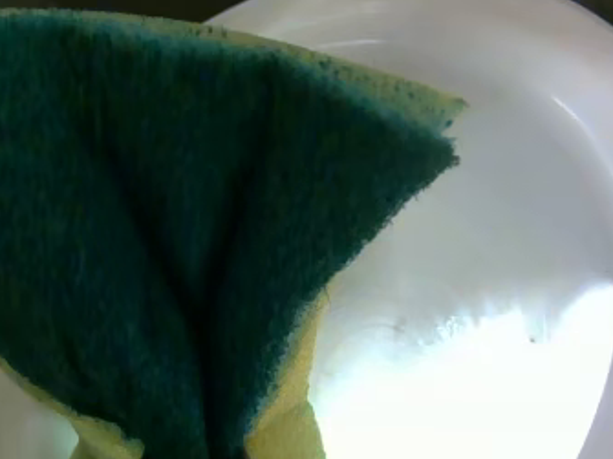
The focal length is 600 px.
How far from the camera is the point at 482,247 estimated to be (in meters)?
0.162

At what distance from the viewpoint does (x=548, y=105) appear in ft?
0.527

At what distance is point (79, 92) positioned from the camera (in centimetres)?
7.9

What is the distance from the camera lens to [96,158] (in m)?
0.079

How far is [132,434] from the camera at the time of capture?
0.079m

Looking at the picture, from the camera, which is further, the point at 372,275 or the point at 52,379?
the point at 372,275

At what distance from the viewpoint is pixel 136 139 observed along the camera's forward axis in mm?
80

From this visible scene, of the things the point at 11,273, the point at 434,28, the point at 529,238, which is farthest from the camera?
the point at 529,238

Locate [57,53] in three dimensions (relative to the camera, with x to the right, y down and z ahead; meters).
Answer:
(-0.034, -0.025, 0.079)

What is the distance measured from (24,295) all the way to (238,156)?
0.035 metres

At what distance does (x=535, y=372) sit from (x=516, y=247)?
0.116ft

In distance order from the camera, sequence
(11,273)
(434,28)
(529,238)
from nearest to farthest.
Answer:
(11,273)
(434,28)
(529,238)

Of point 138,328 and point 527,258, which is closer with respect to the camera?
point 138,328

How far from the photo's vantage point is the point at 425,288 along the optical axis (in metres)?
0.158

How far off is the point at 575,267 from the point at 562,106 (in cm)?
4.3

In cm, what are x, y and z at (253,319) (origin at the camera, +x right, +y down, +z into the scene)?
(-0.8, 1.3, 8.3)

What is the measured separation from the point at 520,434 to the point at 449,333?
0.038 m

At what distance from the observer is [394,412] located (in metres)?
0.158

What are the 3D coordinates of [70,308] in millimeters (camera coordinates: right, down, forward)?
(-32, 10, 75)

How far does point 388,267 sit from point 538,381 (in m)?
0.057

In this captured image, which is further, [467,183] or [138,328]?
[467,183]

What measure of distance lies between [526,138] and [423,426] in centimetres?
7.9

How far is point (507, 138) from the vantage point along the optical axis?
0.161 m
